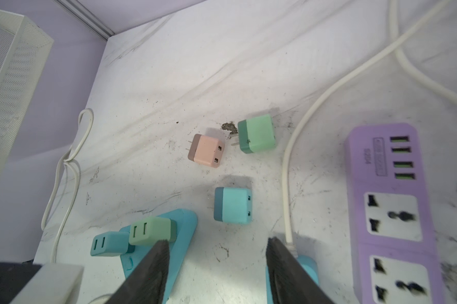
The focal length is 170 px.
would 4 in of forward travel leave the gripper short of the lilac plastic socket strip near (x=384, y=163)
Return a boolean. false
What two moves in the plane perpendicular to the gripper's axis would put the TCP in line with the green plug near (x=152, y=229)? 7.3 cm left, 8.6 cm down
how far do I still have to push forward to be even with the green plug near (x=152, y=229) around 8.4 cm
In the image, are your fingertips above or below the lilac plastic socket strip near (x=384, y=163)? below
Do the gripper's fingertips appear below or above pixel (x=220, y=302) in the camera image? above
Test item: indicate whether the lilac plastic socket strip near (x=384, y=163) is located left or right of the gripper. right
